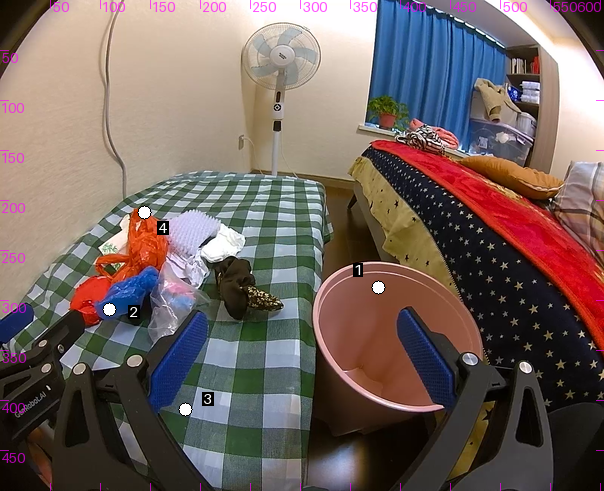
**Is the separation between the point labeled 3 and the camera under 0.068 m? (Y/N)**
N

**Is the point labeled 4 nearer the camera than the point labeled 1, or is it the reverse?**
the point labeled 4

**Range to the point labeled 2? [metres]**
0.155 m

